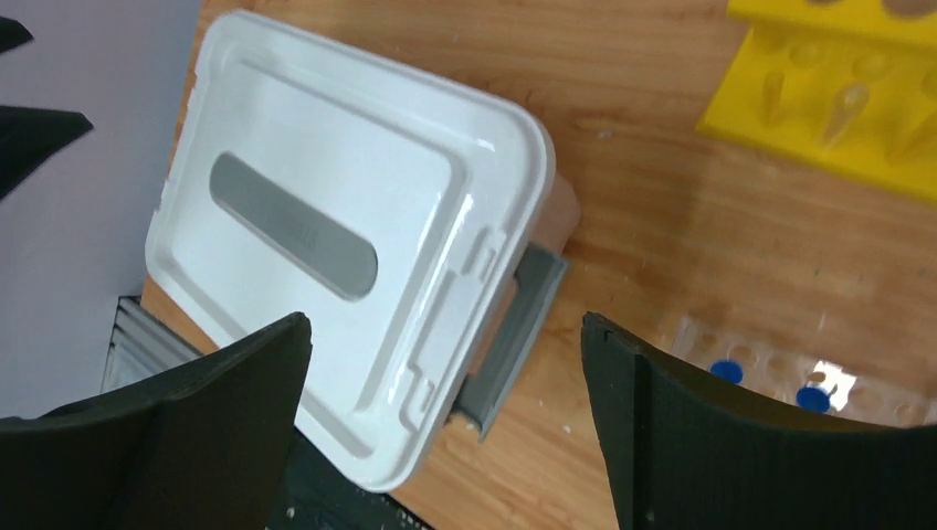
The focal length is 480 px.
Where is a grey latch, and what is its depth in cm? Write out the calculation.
Pixel: (541, 269)
Edge pixels: (471, 421), (549, 253)
Apparent span = sqrt((549 - 471)^2 + (421 - 253)^2) = 185 px
Actual span: about 9.6 cm
Distance = focal length * actual span / apparent span = 480 * 9.6 / 185 = 24.9 cm
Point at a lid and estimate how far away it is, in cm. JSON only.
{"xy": [359, 182], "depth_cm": 25.4}
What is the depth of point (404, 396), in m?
0.235
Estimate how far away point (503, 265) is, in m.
0.218
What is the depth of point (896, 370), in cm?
25.7
